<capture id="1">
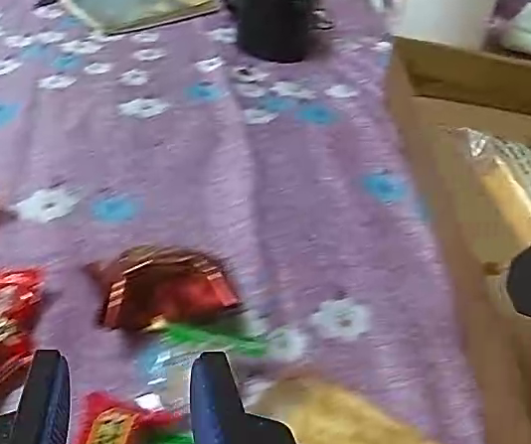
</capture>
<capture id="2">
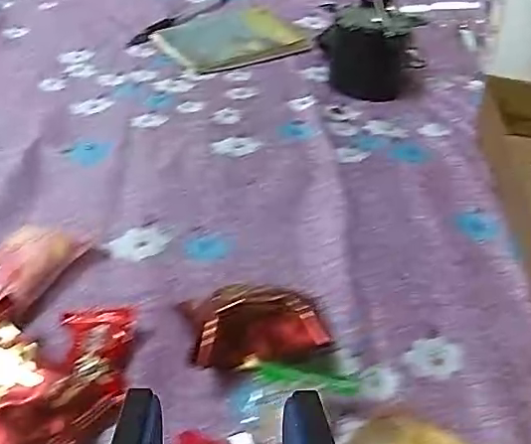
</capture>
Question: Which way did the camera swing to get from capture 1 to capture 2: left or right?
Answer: Left.

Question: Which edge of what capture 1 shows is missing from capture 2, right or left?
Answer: Right.

